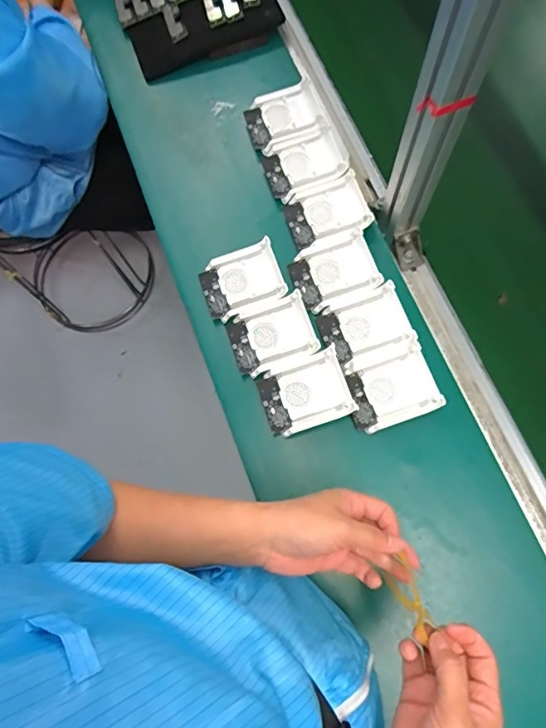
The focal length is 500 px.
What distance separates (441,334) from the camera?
2.276 ft

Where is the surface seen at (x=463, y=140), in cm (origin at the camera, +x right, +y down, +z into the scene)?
(29.4, -34.5, 77.2)

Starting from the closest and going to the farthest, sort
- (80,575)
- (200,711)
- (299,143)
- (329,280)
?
(200,711) < (80,575) < (329,280) < (299,143)

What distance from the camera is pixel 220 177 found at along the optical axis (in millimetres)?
781

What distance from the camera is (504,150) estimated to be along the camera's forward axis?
77.6 cm

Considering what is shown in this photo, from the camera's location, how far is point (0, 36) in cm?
70.0

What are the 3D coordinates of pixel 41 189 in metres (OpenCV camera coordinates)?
(-0.441, -0.334, 0.956)

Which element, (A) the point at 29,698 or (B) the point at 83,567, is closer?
(A) the point at 29,698

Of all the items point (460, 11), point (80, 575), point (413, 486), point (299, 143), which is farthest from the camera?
point (299, 143)

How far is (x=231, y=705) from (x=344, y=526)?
0.608ft

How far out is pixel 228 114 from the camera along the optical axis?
32.35 inches

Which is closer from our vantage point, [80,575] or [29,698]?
[29,698]

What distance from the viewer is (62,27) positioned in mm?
858

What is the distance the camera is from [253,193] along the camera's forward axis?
2.506 feet

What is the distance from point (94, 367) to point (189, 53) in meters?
0.998

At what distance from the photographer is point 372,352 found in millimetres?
663

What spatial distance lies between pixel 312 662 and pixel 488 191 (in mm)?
682

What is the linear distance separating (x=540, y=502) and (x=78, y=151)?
94.1 centimetres

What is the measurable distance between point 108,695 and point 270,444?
1.497 feet

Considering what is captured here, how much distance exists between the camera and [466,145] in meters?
0.772

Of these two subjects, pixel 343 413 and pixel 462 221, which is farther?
pixel 462 221

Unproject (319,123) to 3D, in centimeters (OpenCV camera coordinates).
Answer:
(7.1, -36.6, 76.3)

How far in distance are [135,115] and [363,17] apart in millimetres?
464
